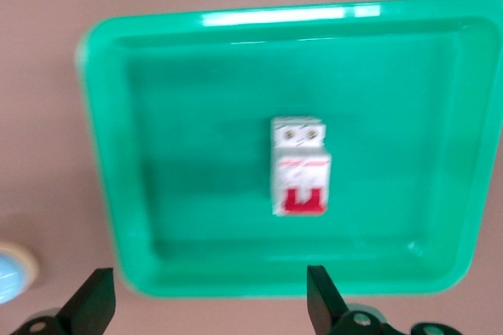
**Say the depth of the green tray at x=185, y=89. Answer in mm.**
Along the camera's viewing axis, the green tray is 288 millimetres out.

**Quick one: is the green tray leftward of the tool tip?**
Yep.

**How much up or down, in end-effector terms, separates the jaws' aim from the green tray? Answer in mm.**
In the end effector frame, the vertical misalignment between the approach axis and the green tray is 100 millimetres up.

